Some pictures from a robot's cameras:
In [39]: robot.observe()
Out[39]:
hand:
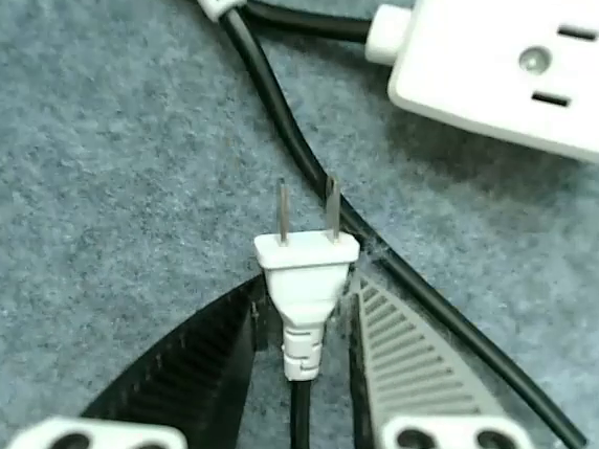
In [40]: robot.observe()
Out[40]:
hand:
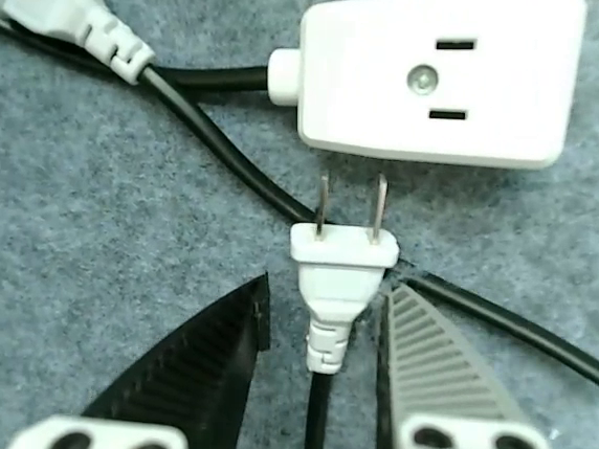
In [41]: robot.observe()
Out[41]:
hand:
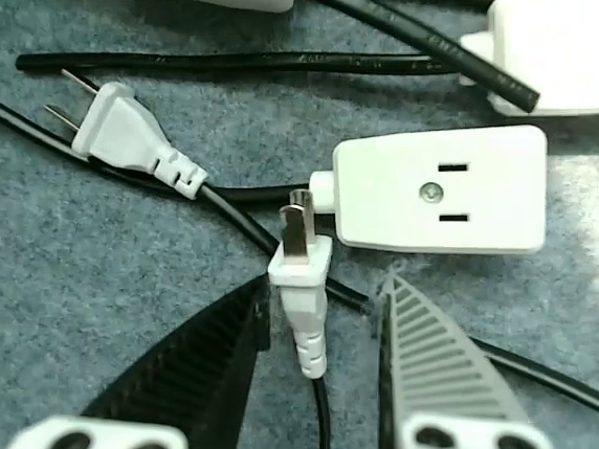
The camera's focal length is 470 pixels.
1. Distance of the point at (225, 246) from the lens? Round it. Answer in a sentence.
The z-distance from the camera to the point at (225, 246) is 15 cm.
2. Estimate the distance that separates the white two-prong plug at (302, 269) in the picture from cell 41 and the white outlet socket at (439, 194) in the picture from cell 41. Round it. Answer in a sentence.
The Euclidean distance from the white two-prong plug at (302, 269) in the picture from cell 41 to the white outlet socket at (439, 194) in the picture from cell 41 measures 4 cm.
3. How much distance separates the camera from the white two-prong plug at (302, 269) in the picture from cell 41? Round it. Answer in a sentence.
From where the picture was taken, the white two-prong plug at (302, 269) in the picture from cell 41 is about 12 cm away.
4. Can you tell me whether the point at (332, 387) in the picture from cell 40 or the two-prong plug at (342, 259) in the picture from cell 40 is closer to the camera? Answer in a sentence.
From the camera's viewpoint, the closer of the point at (332, 387) in the picture from cell 40 and the two-prong plug at (342, 259) in the picture from cell 40 is the two-prong plug at (342, 259) in the picture from cell 40.
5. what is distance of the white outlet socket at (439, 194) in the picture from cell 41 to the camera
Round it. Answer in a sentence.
The distance between the lens and the white outlet socket at (439, 194) in the picture from cell 41 is 12 cm.
